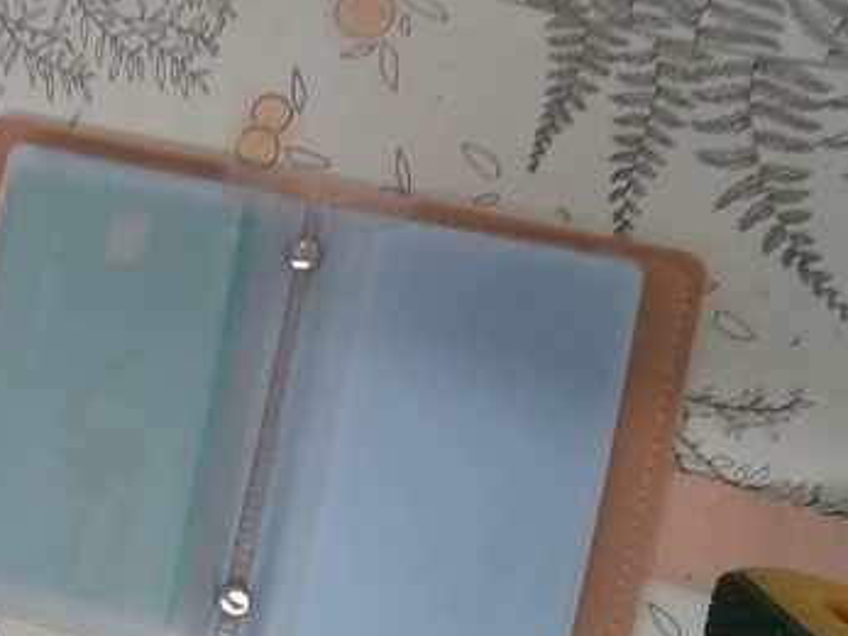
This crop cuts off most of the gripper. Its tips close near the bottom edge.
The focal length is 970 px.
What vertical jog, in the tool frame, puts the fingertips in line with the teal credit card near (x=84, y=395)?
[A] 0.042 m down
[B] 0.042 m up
[A] 0.042 m down
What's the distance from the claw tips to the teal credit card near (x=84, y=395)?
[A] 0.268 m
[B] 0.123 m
[B] 0.123 m
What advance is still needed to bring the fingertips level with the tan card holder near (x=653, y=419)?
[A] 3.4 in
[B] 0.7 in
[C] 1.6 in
[A] 3.4 in
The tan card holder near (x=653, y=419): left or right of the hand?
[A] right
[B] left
[A] right
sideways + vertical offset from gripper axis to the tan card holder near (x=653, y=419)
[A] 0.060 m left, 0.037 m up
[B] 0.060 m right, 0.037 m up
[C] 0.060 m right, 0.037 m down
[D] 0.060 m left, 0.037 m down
[C] 0.060 m right, 0.037 m down
